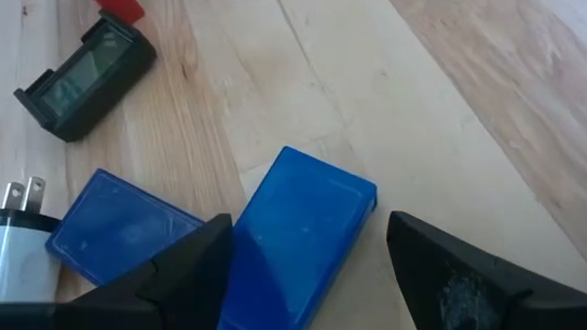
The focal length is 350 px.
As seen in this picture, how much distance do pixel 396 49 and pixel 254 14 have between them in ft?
0.21

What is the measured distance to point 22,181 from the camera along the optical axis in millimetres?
144

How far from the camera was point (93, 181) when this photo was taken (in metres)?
0.12

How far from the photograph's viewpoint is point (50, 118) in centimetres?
14.1

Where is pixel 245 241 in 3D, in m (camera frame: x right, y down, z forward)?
(-0.014, 0.022, 0.100)

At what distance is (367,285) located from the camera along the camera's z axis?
0.10 meters

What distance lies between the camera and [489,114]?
0.378 ft

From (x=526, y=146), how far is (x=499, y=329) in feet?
0.23

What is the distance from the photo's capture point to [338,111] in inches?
4.97

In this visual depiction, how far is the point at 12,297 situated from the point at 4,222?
2.5 cm

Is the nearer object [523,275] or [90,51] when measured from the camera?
[523,275]

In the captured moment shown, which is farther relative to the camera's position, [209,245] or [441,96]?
[441,96]

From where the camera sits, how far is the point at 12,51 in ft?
0.58

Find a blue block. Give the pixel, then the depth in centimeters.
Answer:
(296, 248), 9.7 centimeters

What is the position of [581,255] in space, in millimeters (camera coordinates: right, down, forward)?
(78, 24, 96)

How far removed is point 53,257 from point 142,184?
0.04 m

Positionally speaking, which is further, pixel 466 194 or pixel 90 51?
pixel 90 51

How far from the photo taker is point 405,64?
128 millimetres
